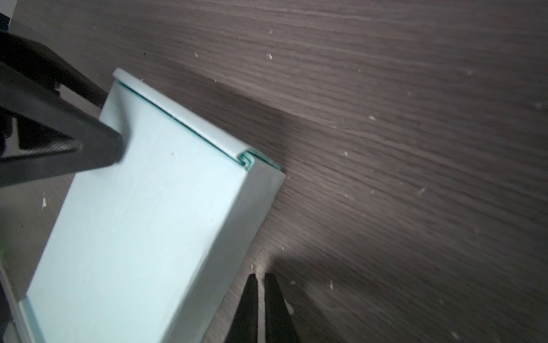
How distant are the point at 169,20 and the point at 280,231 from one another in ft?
0.59

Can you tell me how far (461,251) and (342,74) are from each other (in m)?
0.09

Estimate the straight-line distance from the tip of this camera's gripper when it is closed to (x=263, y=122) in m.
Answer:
0.08

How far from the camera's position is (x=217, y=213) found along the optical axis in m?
0.07

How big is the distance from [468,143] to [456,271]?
0.05 meters

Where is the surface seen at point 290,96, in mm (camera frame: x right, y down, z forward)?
(17, -41, 109)

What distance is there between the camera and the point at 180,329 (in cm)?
8.6

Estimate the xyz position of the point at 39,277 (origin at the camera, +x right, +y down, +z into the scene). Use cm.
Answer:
(-14.3, 6.3, 12.3)

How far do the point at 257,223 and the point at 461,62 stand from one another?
11.2 cm

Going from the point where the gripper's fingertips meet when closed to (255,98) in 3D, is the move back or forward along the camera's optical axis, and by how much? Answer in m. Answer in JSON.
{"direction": "forward", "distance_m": 0.024}

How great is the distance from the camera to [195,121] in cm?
8.2

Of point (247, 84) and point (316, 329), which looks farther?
point (247, 84)

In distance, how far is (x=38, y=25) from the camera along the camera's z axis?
279mm

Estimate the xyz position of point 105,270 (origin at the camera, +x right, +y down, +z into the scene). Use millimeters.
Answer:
(-78, 45, 96)

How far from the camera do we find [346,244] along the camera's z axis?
0.09 meters

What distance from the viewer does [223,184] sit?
0.241ft

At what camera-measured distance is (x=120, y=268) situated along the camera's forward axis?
92 millimetres

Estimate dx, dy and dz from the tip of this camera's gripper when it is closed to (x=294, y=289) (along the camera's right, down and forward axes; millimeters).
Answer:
(18, 5, 3)

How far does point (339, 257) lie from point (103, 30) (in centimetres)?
29.1

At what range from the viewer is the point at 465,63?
8.0 centimetres

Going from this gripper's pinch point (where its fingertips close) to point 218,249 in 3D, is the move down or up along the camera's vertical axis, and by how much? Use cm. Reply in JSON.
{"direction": "up", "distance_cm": 2.1}

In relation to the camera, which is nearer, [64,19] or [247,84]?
[247,84]

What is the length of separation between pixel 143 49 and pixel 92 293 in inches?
6.94

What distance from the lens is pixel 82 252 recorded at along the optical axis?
106 millimetres

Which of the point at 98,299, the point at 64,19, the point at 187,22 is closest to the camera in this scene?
the point at 98,299

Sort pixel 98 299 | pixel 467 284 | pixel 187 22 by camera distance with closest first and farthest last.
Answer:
pixel 467 284 → pixel 98 299 → pixel 187 22

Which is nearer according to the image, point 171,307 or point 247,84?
point 171,307
